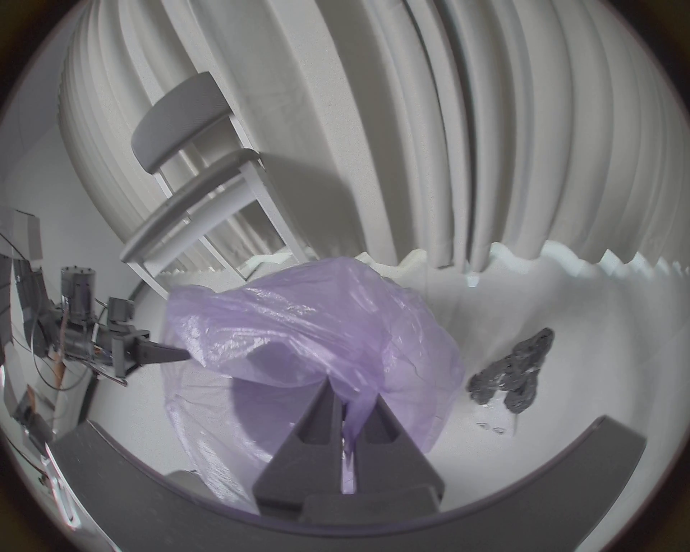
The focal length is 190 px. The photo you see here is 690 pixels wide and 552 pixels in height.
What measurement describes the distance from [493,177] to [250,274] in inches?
36.64

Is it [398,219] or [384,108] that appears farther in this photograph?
[398,219]

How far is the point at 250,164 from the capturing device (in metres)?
0.281

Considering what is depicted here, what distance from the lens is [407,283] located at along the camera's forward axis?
511 millimetres

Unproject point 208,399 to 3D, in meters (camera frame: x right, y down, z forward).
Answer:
(-0.437, 0.394, 0.443)

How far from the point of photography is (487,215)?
313 mm

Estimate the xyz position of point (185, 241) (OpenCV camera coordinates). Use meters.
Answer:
(-0.320, -0.070, 0.301)

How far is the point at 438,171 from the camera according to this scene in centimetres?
29.7

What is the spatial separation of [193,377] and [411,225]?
0.916m

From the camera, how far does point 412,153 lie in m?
0.335

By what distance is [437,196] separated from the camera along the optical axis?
1.098ft

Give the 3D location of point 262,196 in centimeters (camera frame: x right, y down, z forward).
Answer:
(-15.9, -15.5, 32.4)

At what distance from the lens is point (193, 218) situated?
0.925ft

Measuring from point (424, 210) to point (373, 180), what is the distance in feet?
0.431

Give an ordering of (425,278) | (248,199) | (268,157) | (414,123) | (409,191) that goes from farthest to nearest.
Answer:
(425,278), (409,191), (268,157), (248,199), (414,123)

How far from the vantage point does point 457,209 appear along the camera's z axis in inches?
13.13

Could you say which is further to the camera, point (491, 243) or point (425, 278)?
point (425, 278)

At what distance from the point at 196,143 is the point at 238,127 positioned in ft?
0.547

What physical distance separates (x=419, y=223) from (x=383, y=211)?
5.27 inches

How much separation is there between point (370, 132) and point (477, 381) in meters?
0.470

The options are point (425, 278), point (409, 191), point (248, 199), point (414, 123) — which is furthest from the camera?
point (425, 278)

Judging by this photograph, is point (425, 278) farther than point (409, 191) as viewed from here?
Yes

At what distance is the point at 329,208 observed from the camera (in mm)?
495
